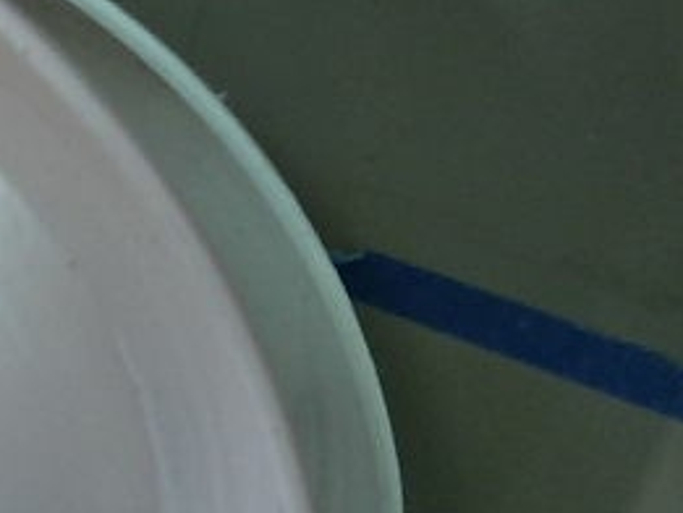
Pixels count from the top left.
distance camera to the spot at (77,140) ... 0.15m.
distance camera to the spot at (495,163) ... 0.19m.
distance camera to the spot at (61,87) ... 0.15m.
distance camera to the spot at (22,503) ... 0.18m.
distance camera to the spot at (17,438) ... 0.18m.
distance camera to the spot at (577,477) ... 0.21m.
